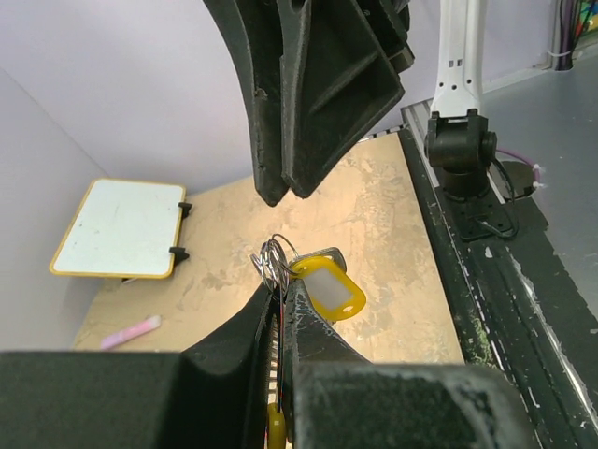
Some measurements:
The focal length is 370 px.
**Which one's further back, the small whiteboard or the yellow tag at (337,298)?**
The small whiteboard.

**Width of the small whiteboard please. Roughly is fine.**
~21 cm.

